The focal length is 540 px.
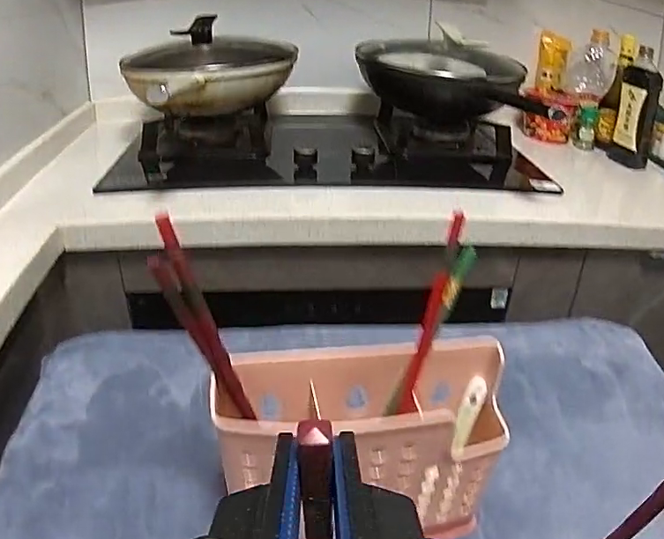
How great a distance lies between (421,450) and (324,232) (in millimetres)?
458

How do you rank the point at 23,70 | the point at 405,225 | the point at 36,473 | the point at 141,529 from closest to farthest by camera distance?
1. the point at 141,529
2. the point at 36,473
3. the point at 405,225
4. the point at 23,70

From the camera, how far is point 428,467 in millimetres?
318

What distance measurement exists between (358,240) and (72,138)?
697 mm

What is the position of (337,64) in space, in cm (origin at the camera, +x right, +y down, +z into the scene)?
(1.4, -47.2, 118.6)

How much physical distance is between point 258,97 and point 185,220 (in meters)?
0.30

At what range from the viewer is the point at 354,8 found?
1.12 metres

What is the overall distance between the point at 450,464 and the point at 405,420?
0.06 meters

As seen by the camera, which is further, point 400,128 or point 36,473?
point 400,128

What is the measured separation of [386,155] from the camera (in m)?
0.94

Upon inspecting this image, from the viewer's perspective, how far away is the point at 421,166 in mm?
895

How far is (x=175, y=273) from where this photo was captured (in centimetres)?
28.9

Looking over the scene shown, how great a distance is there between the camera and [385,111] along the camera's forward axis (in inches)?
42.59

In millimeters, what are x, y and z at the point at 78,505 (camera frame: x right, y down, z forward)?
(-207, 191, 377)

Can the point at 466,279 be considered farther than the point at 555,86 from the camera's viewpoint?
No

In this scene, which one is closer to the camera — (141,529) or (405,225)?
(141,529)

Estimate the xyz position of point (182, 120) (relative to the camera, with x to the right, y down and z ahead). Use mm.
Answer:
(-274, -280, 955)

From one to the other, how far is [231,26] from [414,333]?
2.854 ft

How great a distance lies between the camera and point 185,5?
108.5 centimetres

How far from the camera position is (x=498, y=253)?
2.583 ft

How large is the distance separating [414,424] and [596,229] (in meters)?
0.61

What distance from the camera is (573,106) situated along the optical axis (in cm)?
109.6

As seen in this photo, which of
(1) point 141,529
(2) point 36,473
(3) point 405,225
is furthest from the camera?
(3) point 405,225
